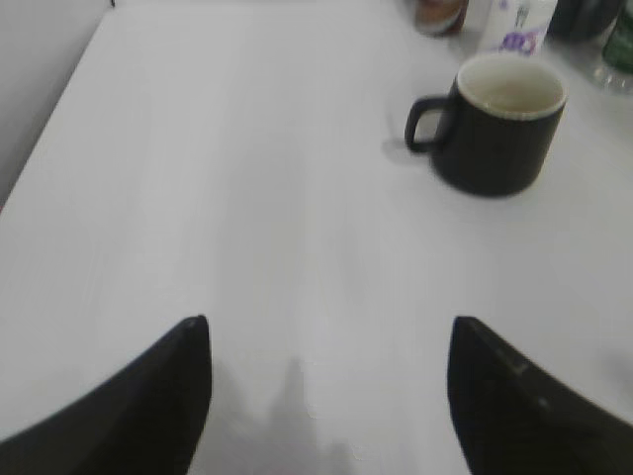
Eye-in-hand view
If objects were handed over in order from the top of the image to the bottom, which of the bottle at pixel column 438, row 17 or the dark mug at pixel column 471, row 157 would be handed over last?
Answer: The dark mug.
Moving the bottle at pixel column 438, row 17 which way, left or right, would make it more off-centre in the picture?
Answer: Right.
